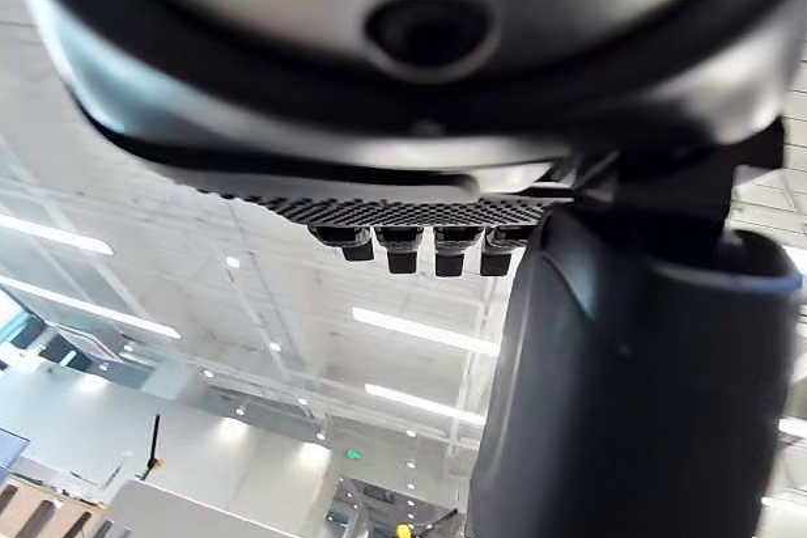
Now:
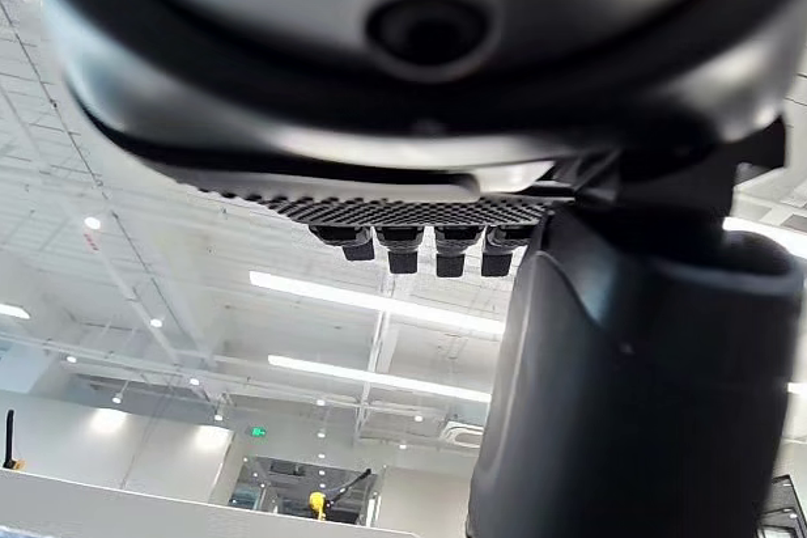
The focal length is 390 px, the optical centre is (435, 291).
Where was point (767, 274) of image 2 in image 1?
on the gripper
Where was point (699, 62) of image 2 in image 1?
on the gripper
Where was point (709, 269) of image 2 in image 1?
on the gripper
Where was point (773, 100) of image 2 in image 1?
on the gripper
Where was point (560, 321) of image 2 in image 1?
on the gripper
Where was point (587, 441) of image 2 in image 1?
on the gripper
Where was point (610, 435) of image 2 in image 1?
on the gripper
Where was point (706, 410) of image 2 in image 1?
on the gripper
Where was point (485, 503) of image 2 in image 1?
on the gripper
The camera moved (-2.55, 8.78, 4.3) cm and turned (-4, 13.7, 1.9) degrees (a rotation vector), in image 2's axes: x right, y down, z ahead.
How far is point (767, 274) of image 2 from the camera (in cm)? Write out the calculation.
Match in image 1: it moves with the camera, so can't triangulate
Estimated depth ≈ 4.3 cm
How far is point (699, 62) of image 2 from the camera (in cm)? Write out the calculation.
Match in image 1: it moves with the camera, so can't triangulate
Estimated depth ≈ 4.1 cm
